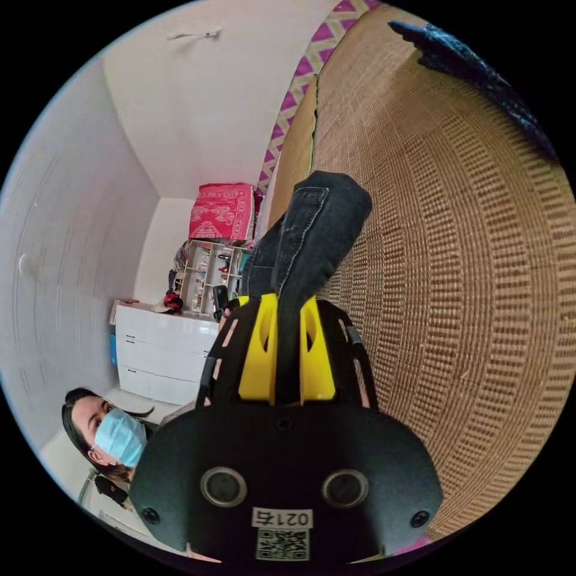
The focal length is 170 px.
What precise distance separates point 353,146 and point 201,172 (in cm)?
288.3

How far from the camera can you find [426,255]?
168mm

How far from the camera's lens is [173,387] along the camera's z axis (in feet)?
6.596

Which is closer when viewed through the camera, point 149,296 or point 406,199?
point 406,199

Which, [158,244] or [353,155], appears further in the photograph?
[158,244]

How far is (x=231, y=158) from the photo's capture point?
1.888m

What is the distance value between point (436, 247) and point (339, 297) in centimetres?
20.8

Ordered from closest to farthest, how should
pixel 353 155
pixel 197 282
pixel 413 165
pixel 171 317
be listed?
pixel 413 165
pixel 353 155
pixel 171 317
pixel 197 282

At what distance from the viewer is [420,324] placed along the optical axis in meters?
0.170

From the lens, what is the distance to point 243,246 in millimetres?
2743

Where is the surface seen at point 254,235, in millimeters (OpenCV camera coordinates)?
(-594, -920, 2635)

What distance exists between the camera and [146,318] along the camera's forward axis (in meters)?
1.856

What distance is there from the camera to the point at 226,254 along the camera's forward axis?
279.2cm

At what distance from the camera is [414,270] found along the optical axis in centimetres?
18.5

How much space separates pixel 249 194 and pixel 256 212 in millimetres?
321

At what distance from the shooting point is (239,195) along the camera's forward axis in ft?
7.936

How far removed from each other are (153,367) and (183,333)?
79.3 centimetres

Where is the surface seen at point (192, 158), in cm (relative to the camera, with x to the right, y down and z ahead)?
(-144.9, -197.7, 180.7)

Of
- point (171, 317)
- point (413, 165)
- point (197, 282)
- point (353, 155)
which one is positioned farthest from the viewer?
point (197, 282)

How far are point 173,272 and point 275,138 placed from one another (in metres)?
2.590

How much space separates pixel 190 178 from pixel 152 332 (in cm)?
254.1

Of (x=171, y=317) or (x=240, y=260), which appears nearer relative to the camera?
(x=171, y=317)

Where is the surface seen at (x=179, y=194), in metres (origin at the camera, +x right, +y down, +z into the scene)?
(-2.241, -1.971, 2.679)
